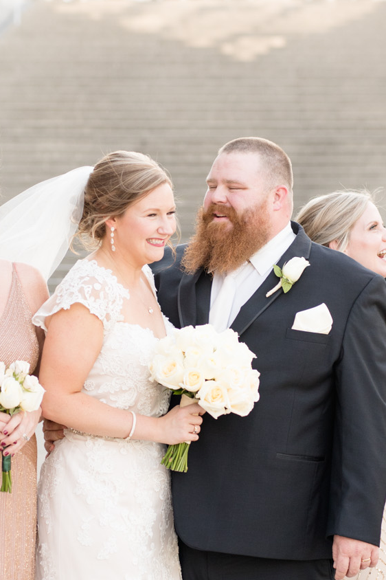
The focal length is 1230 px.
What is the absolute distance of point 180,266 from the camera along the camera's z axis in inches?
175

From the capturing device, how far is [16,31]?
22.1m

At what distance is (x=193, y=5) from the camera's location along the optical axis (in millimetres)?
22677

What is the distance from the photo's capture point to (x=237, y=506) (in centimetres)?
389

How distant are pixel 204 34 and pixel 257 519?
18.0 meters

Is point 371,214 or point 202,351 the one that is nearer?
point 202,351

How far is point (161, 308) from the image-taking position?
4240mm

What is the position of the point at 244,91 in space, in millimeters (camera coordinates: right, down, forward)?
(763, -2980, 18495)

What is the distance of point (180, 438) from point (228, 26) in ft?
60.5

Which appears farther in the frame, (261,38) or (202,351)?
(261,38)

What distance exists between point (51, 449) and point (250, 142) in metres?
1.20

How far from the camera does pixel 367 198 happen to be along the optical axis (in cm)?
455

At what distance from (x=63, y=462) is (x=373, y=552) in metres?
1.01

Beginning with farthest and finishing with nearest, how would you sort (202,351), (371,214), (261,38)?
(261,38), (371,214), (202,351)

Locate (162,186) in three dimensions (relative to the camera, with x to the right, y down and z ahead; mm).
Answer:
(-97, -326, 3878)

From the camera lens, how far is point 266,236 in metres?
4.10

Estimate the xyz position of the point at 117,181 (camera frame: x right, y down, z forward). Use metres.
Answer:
(-0.24, -0.34, 3.85)

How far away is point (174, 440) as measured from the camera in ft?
12.4

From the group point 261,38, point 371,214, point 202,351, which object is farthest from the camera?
point 261,38

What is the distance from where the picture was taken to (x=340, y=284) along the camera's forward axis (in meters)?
4.01

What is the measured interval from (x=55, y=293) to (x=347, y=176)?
12160 mm

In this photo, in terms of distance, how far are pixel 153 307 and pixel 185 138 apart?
41.8 ft
